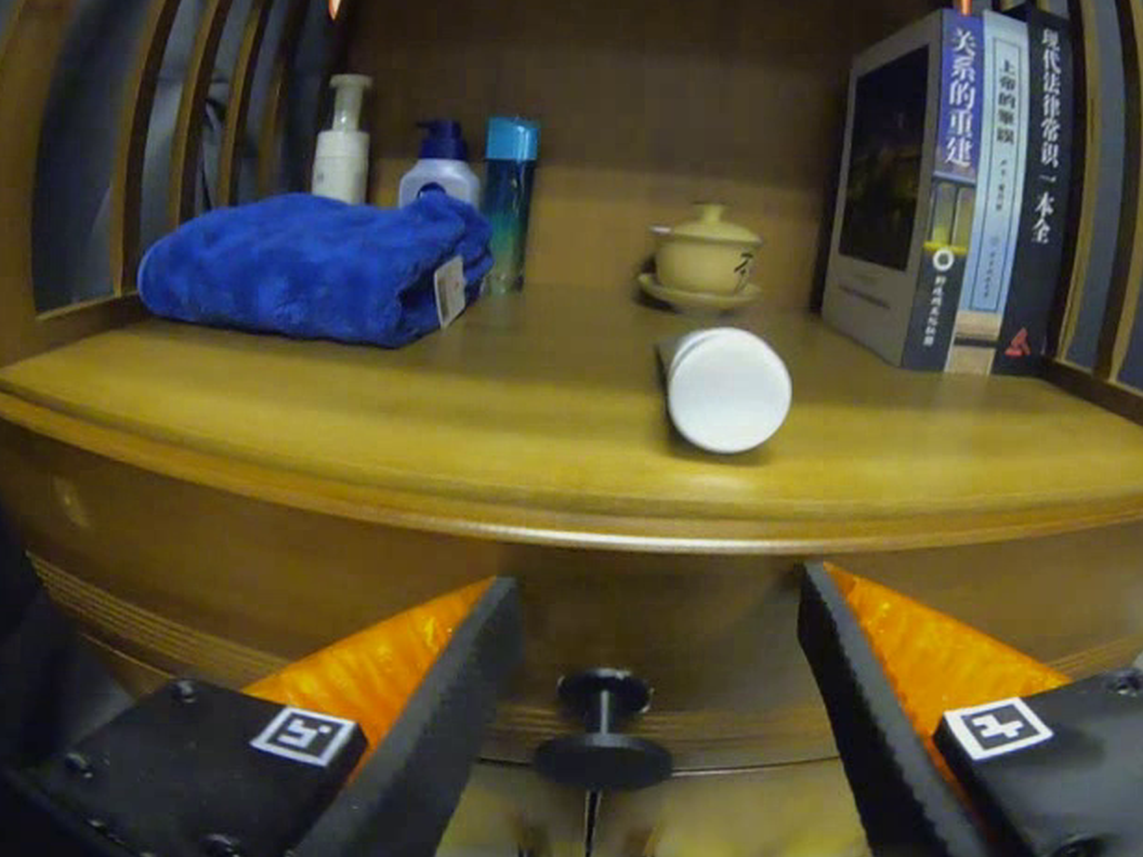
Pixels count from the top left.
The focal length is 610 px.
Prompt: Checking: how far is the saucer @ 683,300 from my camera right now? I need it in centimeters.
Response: The z-distance from the camera to the saucer @ 683,300 is 45.8 centimeters.

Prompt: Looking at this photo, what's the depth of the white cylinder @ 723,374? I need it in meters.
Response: Along the camera's viewing axis, the white cylinder @ 723,374 is 0.185 meters out.

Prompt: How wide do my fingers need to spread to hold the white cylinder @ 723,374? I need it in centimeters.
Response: The width of the white cylinder @ 723,374 is 3.8 centimeters.

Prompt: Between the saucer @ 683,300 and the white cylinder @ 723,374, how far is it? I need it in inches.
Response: The actual distance between the white cylinder @ 723,374 and the saucer @ 683,300 is close to 10.9 inches.

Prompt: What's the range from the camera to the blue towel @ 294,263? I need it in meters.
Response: The blue towel @ 294,263 sits 0.258 meters from the camera.

